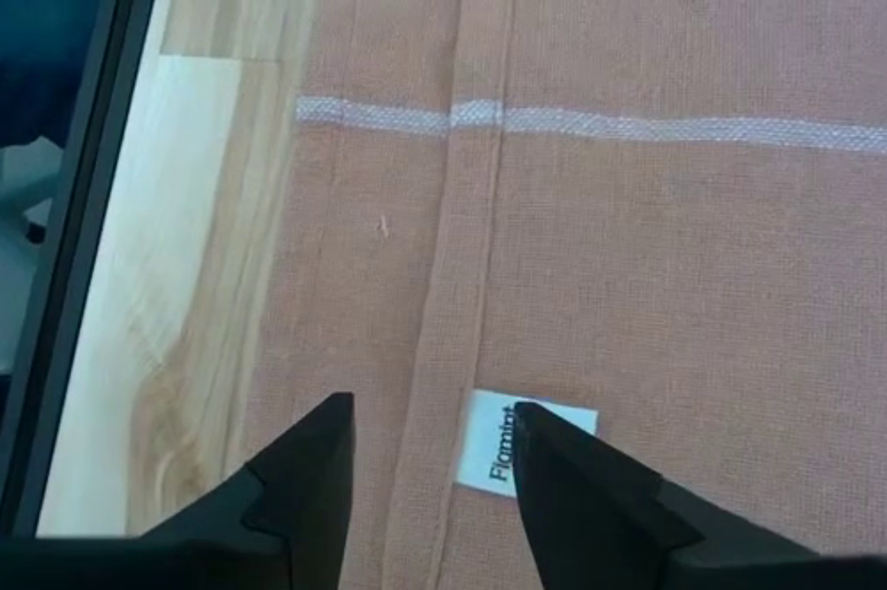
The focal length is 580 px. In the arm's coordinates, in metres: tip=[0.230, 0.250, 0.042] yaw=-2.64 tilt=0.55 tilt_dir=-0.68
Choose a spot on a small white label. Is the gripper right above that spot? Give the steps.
Small white label: pixel (485, 450)
Spot straight below the gripper: (459, 416)
Offset right in the image ≈ 0.006 m
Offset up in the image ≈ -0.009 m
Image right, in the arm's axes = (cos(yaw), sin(yaw)) = (cos(-2.64), sin(-2.64)) = (-0.877, -0.481)
Image up, in the arm's axes = (-sin(yaw), cos(yaw)) = (0.481, -0.877)
Move = offset right × image right + offset up × image up = 0.006 × (-0.877, -0.481) + (-0.009) × (0.481, -0.877) = (-0.010, 0.005) m
Goal = tip + move = (0.230, 0.250) + (-0.010, 0.005) = (0.220, 0.255) m
Length of the move = √((-0.010)² + 0.005²) = 0.011 m
Lined up (within 0.02 m)? 0.011 < 0.02, so yes
